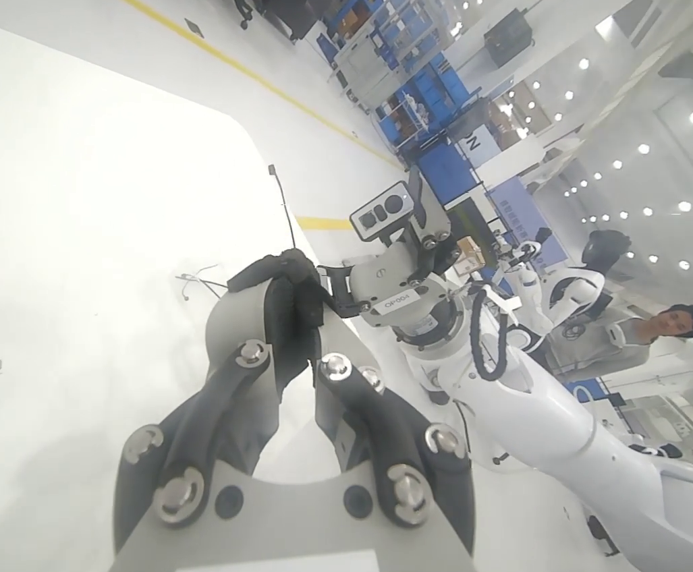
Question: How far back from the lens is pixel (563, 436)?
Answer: 0.339 m

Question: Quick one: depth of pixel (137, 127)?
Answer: 0.390 m

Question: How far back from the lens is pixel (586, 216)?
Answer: 6.263 m

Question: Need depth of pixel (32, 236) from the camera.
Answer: 0.236 m

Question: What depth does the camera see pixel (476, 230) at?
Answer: 2.869 m

